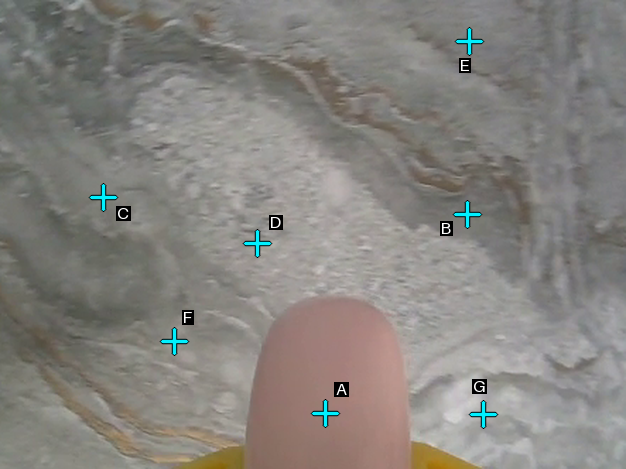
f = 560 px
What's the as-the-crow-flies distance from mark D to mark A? 10 centimetres
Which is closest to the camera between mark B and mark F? mark F
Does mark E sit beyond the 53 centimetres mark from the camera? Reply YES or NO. NO
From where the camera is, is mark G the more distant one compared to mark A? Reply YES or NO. YES
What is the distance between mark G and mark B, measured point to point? 8 centimetres
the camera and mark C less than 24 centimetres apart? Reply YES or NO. YES
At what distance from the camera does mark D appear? 16 centimetres
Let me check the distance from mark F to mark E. 16 centimetres
